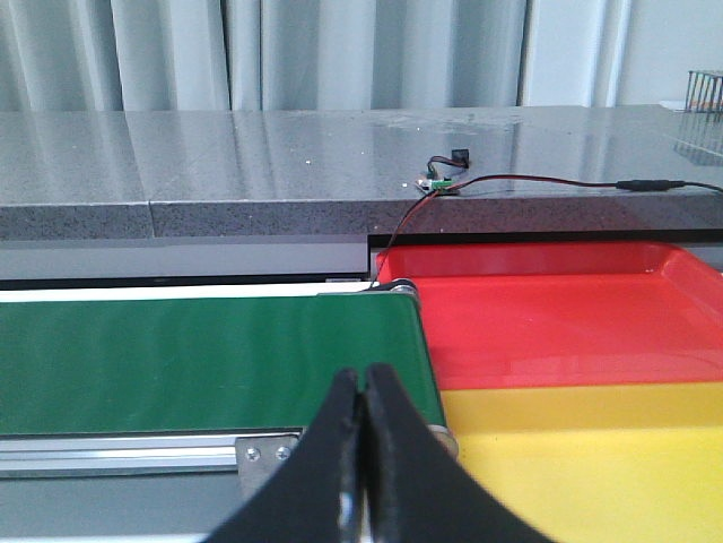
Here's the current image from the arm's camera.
To centre the yellow tray located at 616,464, which direction would be productive to pan, right or left?
Answer:
Right.
If someone looks at a mirrored copy of this photo, which side, left or right, should they search for the yellow tray located at 616,464?
Answer:
Left.
If the camera panned left, would the green conveyor belt located at 209,362's distance from the centre of the view grow?
Answer:
No.
